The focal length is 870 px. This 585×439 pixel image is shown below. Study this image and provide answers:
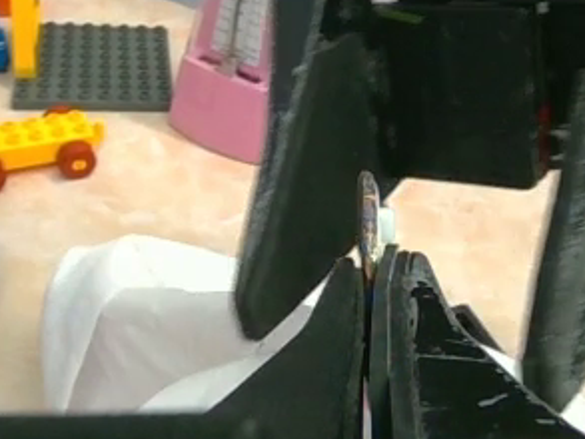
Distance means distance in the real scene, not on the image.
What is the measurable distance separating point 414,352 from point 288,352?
0.015 meters

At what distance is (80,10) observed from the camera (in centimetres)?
85.3

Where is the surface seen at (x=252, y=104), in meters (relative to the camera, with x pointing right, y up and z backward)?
(-0.029, 0.090, -0.675)

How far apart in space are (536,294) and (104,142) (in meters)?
0.589

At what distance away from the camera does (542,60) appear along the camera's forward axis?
20.7cm

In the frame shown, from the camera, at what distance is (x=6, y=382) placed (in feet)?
1.703

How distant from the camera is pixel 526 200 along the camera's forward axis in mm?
704

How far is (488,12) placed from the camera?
0.661 feet

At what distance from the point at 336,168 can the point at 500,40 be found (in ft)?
0.166

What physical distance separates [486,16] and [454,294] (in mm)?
428

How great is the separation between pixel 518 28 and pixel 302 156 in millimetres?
61

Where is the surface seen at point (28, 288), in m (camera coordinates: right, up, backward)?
(-0.166, -0.043, -0.576)

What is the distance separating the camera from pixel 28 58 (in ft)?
2.413

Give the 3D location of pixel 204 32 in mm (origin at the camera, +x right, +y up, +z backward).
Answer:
(-68, 148, -687)

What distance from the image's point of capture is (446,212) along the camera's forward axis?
2.230 ft

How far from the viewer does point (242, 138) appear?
2.268 feet

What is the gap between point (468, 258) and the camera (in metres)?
0.641
